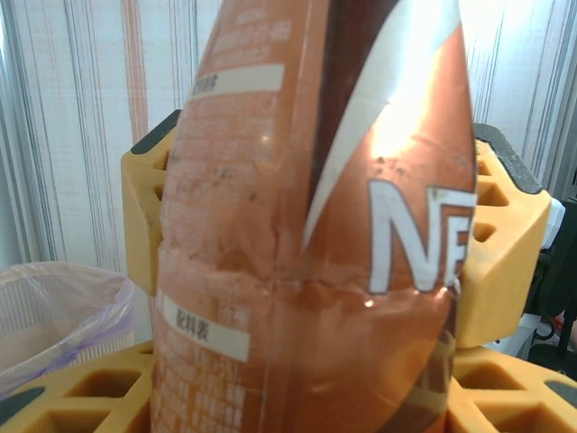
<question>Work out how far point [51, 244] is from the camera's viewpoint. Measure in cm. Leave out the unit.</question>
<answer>76</answer>
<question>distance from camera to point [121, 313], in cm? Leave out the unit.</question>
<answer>44</answer>
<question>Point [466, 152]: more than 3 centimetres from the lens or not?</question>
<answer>yes</answer>
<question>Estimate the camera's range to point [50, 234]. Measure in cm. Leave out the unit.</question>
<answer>75</answer>
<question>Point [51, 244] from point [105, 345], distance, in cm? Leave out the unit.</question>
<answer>46</answer>
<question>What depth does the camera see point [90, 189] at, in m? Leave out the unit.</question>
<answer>0.72</answer>
